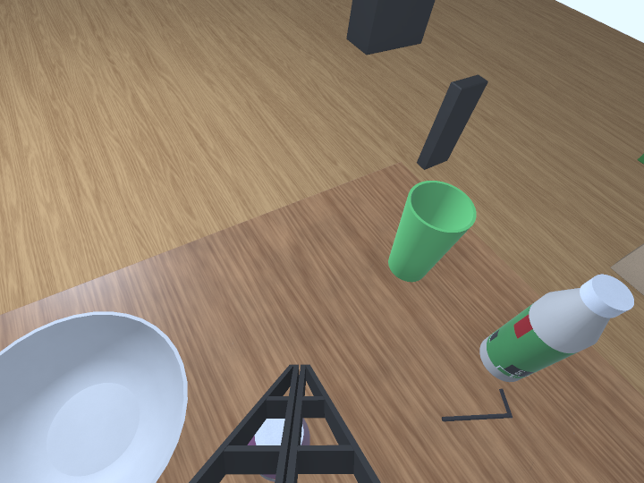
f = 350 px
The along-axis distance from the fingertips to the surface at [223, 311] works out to 0.235m.
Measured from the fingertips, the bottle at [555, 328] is 0.252m away.
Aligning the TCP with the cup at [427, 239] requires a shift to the right.
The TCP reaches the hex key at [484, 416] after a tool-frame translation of 0.165m to the right, 0.164m down and 0.181m forward.
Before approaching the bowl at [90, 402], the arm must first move 0.199m to the left and 0.131m down.
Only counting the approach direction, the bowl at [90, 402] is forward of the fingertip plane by 0.154m.
